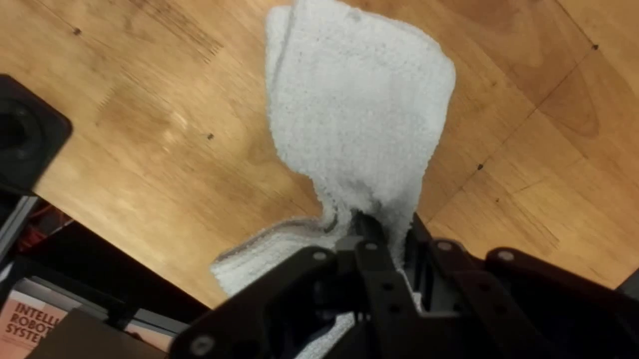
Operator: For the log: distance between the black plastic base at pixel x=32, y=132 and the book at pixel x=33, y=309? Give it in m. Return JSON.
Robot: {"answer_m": 0.540}
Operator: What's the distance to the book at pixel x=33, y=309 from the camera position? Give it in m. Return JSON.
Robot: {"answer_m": 0.683}
